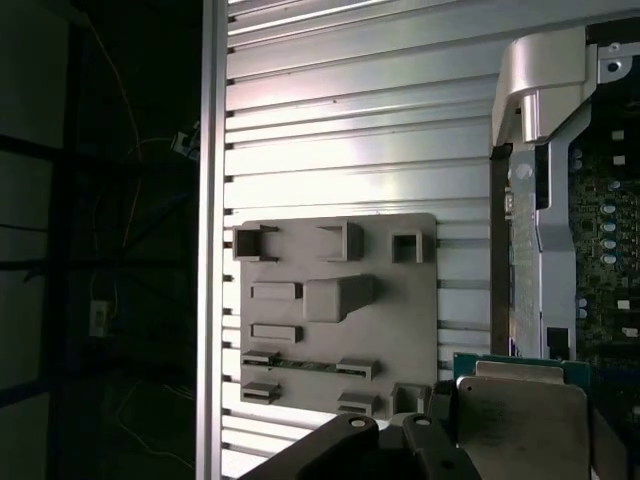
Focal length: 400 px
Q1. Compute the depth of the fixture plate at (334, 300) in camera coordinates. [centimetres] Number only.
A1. 25.8

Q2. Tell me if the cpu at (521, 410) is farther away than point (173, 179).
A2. No

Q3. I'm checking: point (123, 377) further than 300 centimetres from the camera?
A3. No

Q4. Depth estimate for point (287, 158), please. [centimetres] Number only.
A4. 41.9

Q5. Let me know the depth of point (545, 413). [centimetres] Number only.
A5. 14.9

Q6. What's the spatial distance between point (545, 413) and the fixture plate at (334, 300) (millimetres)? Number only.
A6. 136

